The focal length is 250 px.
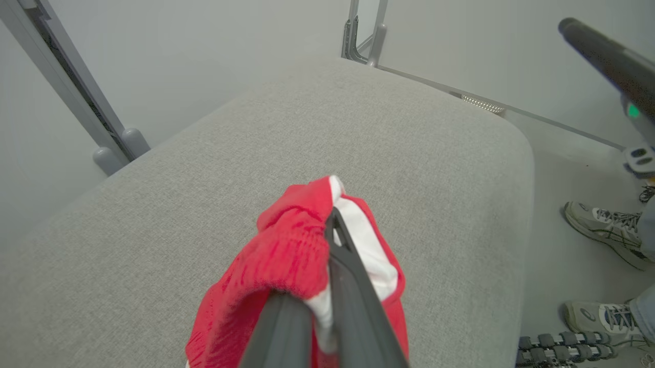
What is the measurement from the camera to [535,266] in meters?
0.69

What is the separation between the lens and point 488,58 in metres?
0.99

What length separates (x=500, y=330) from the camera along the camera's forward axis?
0.24 meters

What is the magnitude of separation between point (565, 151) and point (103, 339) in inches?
59.38

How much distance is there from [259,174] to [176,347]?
0.18m

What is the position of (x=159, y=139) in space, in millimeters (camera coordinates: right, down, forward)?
(-414, -98, 618)

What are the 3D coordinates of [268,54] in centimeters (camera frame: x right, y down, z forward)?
(-18.4, -39.7, 79.5)

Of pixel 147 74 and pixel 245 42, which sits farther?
pixel 245 42

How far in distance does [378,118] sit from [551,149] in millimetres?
1086

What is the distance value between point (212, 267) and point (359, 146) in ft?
0.78

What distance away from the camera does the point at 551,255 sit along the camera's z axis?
2.353 feet

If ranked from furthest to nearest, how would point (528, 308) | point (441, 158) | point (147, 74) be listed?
point (528, 308), point (147, 74), point (441, 158)

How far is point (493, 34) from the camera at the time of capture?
932 mm

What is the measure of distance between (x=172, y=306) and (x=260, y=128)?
0.821ft

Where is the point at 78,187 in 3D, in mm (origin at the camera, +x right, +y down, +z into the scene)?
(-499, 16, 487)

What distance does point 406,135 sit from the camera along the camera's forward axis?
1.265 ft

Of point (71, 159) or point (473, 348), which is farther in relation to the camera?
point (71, 159)

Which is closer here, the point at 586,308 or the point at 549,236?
the point at 586,308

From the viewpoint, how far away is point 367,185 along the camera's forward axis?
0.31 meters

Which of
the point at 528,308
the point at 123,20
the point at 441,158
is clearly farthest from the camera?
the point at 528,308

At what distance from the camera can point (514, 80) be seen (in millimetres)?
1016

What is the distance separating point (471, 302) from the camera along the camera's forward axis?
0.802 feet

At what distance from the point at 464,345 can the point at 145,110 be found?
69.4 centimetres
